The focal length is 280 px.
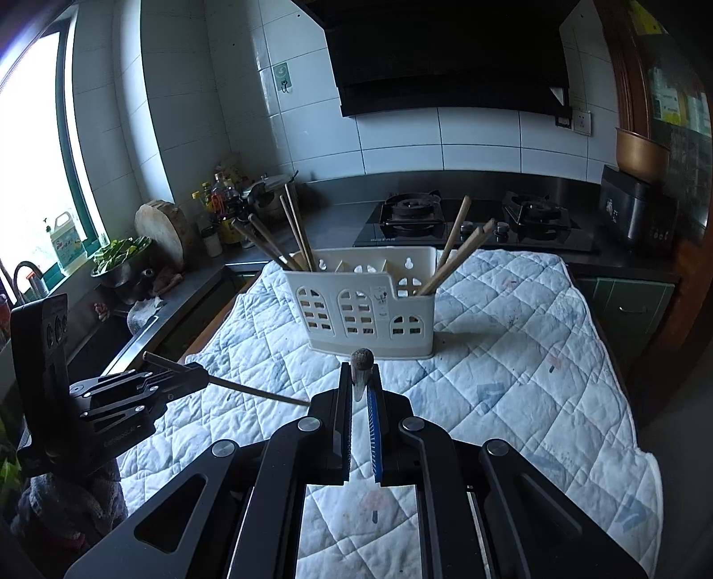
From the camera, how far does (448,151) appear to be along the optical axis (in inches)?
35.81

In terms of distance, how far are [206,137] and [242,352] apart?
1084 millimetres

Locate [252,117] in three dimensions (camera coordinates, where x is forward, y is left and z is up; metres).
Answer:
(0.989, 0.475, 0.857)

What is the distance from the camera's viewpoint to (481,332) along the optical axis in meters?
0.389

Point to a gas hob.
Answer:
(473, 218)

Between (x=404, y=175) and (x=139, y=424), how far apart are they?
3.639ft

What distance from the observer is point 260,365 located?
1.349 feet

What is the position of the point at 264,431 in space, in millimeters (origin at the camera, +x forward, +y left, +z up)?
(314, 117, -165)

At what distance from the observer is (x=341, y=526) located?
20.6 cm

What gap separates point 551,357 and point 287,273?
15.25 inches

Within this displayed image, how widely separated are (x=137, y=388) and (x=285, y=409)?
21.0 cm

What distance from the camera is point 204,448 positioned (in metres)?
0.294

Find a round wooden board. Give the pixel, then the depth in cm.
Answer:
(163,227), 74.4 cm

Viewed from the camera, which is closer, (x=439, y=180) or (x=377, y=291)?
(x=377, y=291)

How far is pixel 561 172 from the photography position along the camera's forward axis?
0.788 m

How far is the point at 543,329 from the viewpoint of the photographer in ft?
1.183

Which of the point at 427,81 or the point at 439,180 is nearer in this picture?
the point at 427,81

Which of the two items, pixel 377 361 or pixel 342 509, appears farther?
pixel 377 361

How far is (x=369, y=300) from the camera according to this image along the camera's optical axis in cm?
32.8
